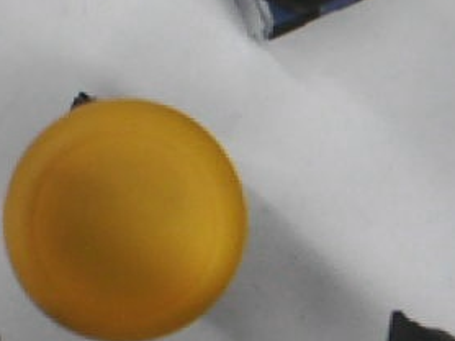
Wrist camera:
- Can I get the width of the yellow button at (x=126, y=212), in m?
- 0.038 m
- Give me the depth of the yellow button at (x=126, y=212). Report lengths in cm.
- 12.5 cm
